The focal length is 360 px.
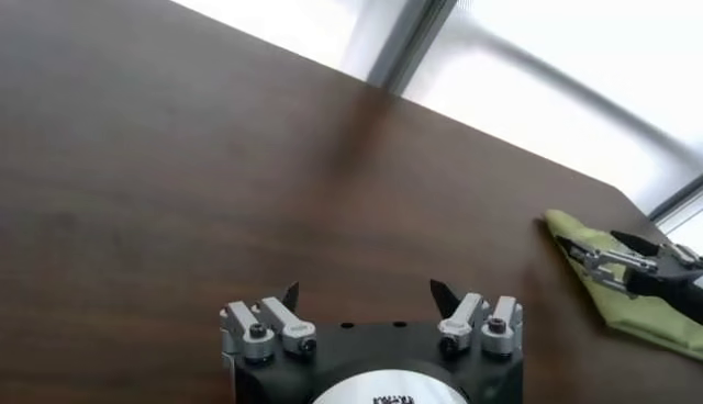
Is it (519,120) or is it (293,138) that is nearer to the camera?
(293,138)

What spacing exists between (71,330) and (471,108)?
3.057 ft

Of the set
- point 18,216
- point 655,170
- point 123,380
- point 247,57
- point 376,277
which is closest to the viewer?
point 123,380

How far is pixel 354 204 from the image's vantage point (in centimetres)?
36.6

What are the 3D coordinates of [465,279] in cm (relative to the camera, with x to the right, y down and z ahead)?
(11.3, 7.6, 36.2)

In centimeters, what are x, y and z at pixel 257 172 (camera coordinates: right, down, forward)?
(-8.8, -2.8, 33.3)

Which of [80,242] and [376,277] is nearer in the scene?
[80,242]

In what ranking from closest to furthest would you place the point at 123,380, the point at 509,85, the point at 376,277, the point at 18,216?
1. the point at 123,380
2. the point at 18,216
3. the point at 376,277
4. the point at 509,85

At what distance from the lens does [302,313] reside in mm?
255

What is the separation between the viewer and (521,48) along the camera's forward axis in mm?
841

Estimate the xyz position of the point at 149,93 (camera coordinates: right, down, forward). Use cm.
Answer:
(-19.4, -10.5, 34.3)

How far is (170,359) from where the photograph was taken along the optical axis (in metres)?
0.19

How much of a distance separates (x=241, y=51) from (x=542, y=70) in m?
0.75

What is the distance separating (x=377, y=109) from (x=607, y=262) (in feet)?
1.21

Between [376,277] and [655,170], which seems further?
[655,170]

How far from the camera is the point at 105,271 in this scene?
210mm

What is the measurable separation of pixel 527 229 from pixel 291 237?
1.183ft

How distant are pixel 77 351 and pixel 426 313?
0.778 feet

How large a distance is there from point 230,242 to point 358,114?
31.5 centimetres

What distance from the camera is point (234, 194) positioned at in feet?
0.98

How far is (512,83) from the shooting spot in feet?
2.97

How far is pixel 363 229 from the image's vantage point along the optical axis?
13.60 inches

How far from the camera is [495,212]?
1.630 feet
